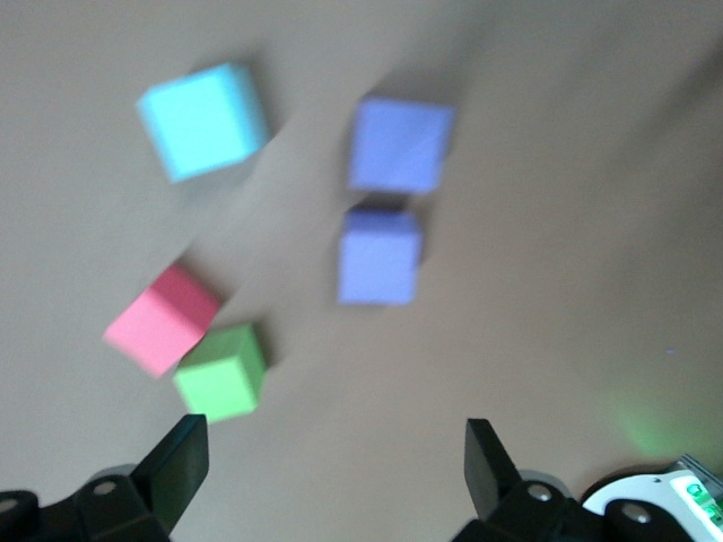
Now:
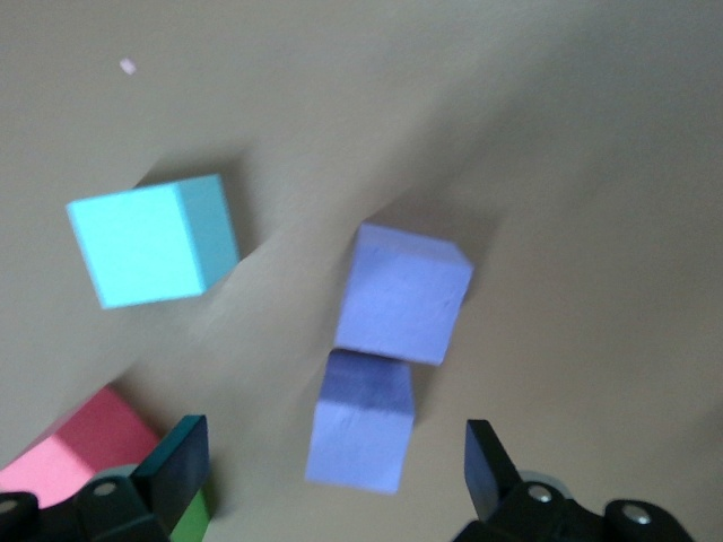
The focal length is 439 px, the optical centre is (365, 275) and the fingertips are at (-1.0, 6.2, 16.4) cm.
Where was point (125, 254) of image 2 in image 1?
[190, 129]
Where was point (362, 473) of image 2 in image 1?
[383, 288]
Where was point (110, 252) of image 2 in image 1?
[178, 128]
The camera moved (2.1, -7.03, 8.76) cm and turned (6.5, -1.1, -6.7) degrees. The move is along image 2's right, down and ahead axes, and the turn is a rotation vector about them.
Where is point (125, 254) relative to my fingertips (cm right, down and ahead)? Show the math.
Same point in image 1: (190, 129)
Lens distortion: small
Corrected for the turn = (190, 129) rotated by (-6.5, 1.1, 6.7) degrees = (220, 165)
Disparity in x = 220 - 125 = 95 px
Pixels from centre = 220 - 365 = -145 px
Depth = (focal length · move right - pixels from centre · move ahead) / disparity = (439 · 2.1 - (-145) · 8.76) / 95 = (921.9 - (-1270.2)) / 95 = 2192.1 / 95 = 23.1 cm
Right of the camera = (x - centre x) · depth / focal length = (125 - 365) · 23.1 / 439 = -12.6 cm
Down from the camera = (y - centre y) · depth / focal length = (254 - 275) · 23.1 / 439 = -1.1 cm
From the fingertips = (right, down, depth) - fingertips = (-12.6, -1.1, 23.1) - (-1.0, 6.2, 16.4) = (-11.6, -7.3, 6.7) cm
Would the fingertips close on that exact spot? no
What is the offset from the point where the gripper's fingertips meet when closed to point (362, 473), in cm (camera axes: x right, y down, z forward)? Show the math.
Same point in image 1: (383, 288)
Lens distortion: small
Corrected for the turn = (383, 288) rotated by (-6.5, 1.1, 6.7) degrees = (387, 341)
Disparity in y = 341 - 473 = -132 px
Pixels from centre = 341 - 275 = 66 px
Depth = (focal length · move down - pixels from centre · move ahead) / disparity = (439 · (-7.03) - 66 · 8.76) / (-132) = (-3086.17 - 578.16) / (-132) = -3664.33 / (-132) = 27.8 cm
Right of the camera = (x - centre x) · depth / focal length = (362 - 365) · 27.8 / 439 = -0.2 cm
Down from the camera = (y - centre y) · depth / focal length = (473 - 275) · 27.8 / 439 = 12.5 cm
From the fingertips = (right, down, depth) - fingertips = (-0.2, 12.5, 27.8) - (-1.0, 6.2, 16.4) = (0.8, 6.3, 11.4) cm
Would the fingertips close on that exact spot? no
